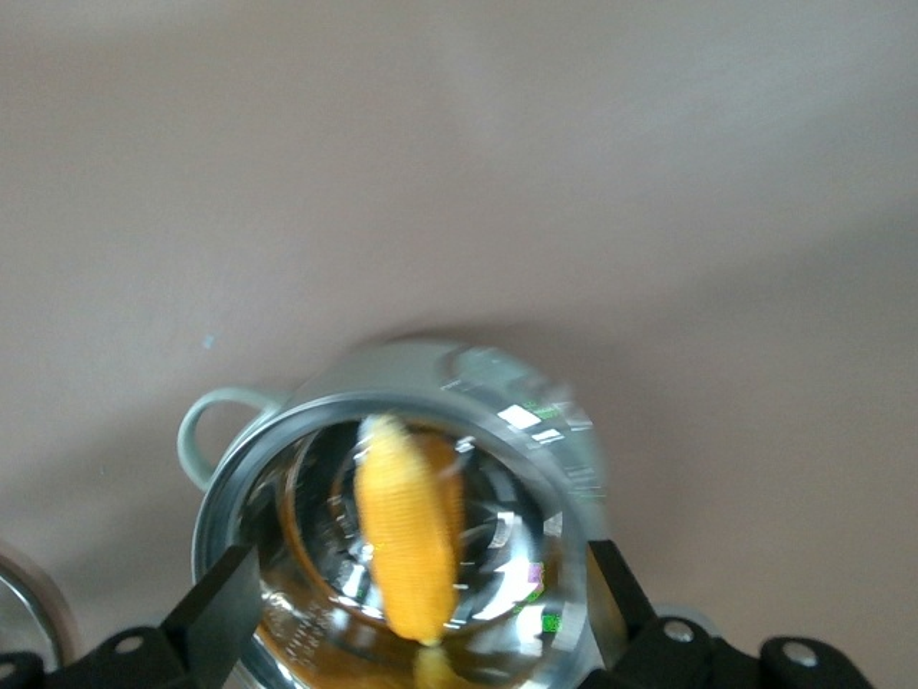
Q1. What is the direct line distance between the pot @ (294, 431) and the corn @ (409, 526)? Answer in centimeters.
A1. 8.7 centimeters

Q2. Depth to the pot @ (294, 431), please. Answer in centimeters.
A2. 30.1 centimeters

Q3. In this image, is the corn @ (409, 526) narrower than 2.2 centimeters?
A3. No

